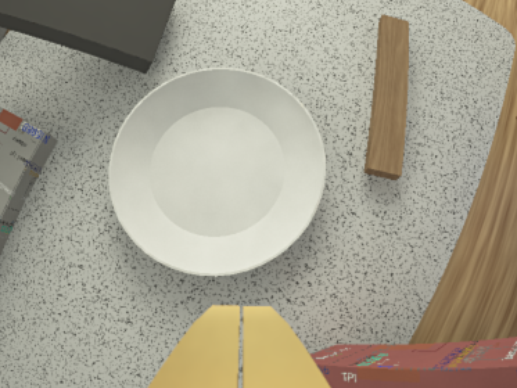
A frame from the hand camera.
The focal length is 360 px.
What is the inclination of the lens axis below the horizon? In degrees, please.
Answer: 76 degrees
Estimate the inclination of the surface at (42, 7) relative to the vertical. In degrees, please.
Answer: 59 degrees
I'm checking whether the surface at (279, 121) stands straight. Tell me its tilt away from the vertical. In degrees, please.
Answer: 64 degrees
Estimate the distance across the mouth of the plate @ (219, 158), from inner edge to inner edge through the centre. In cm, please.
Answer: 13.9 cm
